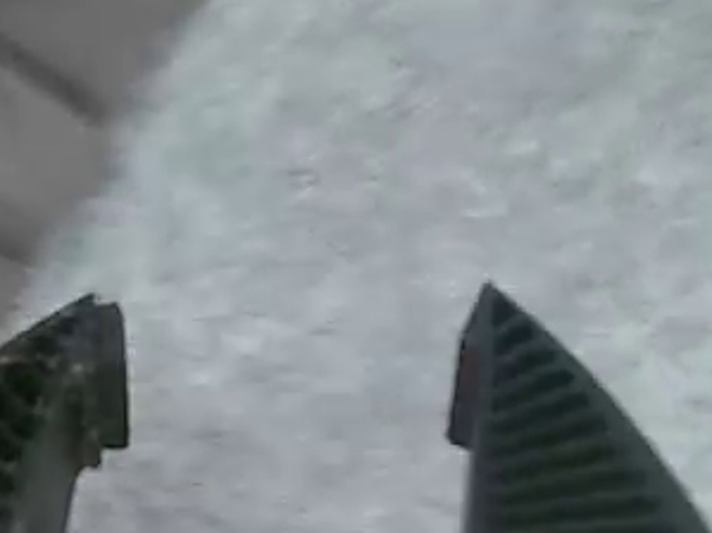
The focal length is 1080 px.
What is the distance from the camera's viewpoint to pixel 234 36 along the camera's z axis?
184 millimetres

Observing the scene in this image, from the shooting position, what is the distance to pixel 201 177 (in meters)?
0.191

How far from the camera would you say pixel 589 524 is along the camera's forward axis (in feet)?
0.317

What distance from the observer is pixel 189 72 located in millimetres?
183

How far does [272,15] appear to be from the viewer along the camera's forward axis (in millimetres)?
185

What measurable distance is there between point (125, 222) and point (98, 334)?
6.6 centimetres

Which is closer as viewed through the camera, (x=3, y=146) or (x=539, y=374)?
(x=539, y=374)

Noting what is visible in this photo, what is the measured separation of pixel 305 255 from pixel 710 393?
0.340ft

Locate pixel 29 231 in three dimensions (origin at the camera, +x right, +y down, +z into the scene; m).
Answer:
(-0.056, -0.006, 0.182)

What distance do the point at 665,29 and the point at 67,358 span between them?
0.145 meters

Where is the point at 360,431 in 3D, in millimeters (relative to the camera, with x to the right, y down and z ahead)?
(1, 33, 223)

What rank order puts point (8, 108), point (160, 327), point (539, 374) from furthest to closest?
point (160, 327)
point (8, 108)
point (539, 374)

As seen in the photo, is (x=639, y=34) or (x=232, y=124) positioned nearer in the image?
(x=232, y=124)

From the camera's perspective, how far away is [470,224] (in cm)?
21.6

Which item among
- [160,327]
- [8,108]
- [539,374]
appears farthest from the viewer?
[160,327]

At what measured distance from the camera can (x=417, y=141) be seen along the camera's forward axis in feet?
0.673

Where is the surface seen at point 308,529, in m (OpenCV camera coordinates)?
(-0.010, 0.054, 0.227)

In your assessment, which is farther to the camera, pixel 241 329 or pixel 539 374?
pixel 241 329

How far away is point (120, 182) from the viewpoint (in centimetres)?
18.5

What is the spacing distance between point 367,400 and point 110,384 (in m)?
0.100

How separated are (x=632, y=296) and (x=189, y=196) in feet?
0.325

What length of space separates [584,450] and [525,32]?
11.7cm

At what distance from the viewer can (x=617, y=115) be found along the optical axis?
0.721 feet
